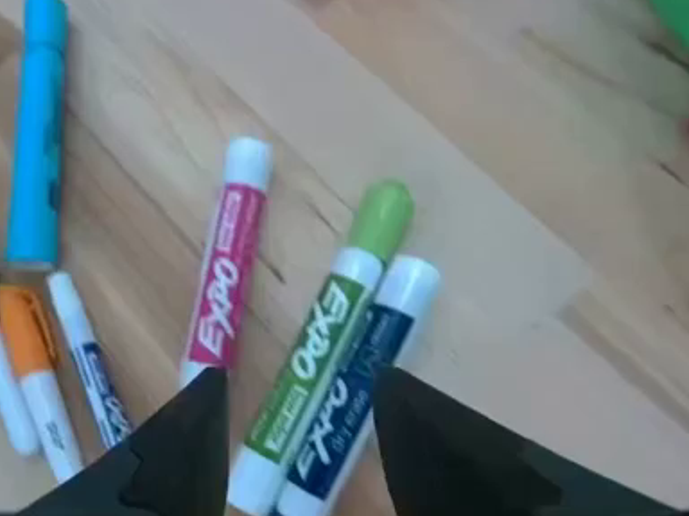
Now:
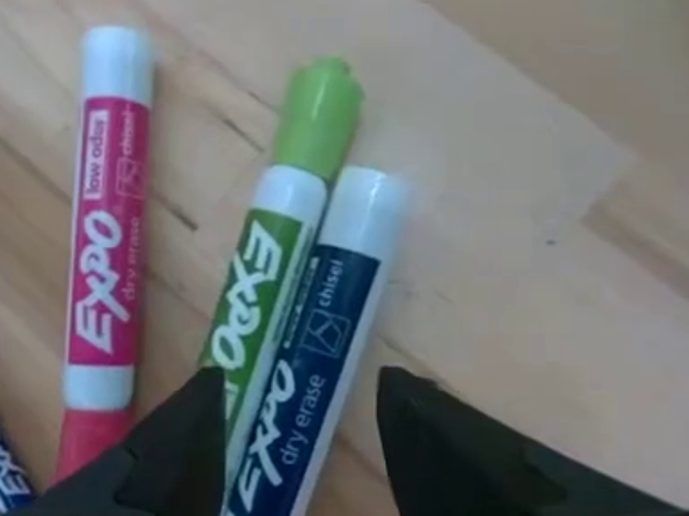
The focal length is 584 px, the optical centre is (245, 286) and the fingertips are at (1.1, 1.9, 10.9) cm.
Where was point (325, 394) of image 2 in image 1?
[367, 404]
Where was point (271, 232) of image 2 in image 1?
[343, 289]
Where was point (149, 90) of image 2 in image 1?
[268, 183]
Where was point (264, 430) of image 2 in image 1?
[321, 425]
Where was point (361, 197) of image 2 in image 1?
[406, 276]
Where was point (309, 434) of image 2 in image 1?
[353, 430]
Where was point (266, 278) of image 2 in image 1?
[336, 320]
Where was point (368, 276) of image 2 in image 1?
[405, 329]
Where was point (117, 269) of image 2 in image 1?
[231, 300]
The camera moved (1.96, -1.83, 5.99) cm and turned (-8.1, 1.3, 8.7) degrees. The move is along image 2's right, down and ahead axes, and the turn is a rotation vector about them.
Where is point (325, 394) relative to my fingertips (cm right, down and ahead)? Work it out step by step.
In image 1: (367, 404)
Lens distortion: small
Corrected for the turn = (367, 404) rotated by (8.1, -1.3, -8.7) degrees = (361, 302)
Disparity in y = 302 - 394 = -92 px
Pixels from centre = 302 - 286 = 16 px
Depth = (focal length * move down - pixels from centre * move ahead) / disparity = (584 * (-1.83) - 16 * 5.99) / (-92) = (-1068.72 - 95.84) / (-92) = -1164.56 / (-92) = 12.7 cm
Right of the camera = (x - centre x) * depth / focal length = (325 - 245) * 12.7 / 584 = 1.7 cm
Down from the camera = (y - centre y) * depth / focal length = (394 - 286) * 12.7 / 584 = 2.3 cm
From the fingertips = (right, down, depth) - fingertips = (1.7, 2.3, 12.7) - (1.1, 1.9, 10.9) = (0.6, 0.4, 1.8) cm
Between the fingers? maybe
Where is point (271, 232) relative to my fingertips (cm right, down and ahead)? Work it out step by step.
In image 1: (343, 289)
Lens distortion: small
Corrected for the turn = (343, 289) rotated by (8.1, -1.3, -8.7) degrees = (323, 192)
Disparity in x = 323 - 271 = 52 px
Pixels from centre = 323 - 245 = 78 px
Depth = (focal length * move right - pixels from centre * move ahead) / disparity = (584 * 1.96 - 78 * 5.99) / 52 = (1144.64 - 467.22) / 52 = 677.42 / 52 = 13.0 cm
Right of the camera = (x - centre x) * depth / focal length = (271 - 245) * 13.0 / 584 = 0.6 cm
Down from the camera = (y - centre y) * depth / focal length = (232 - 286) * 13.0 / 584 = -1.2 cm
From the fingertips = (right, down, depth) - fingertips = (0.6, -1.2, 13.0) - (1.1, 1.9, 10.9) = (-0.5, -3.1, 2.1) cm
Between the fingers? no
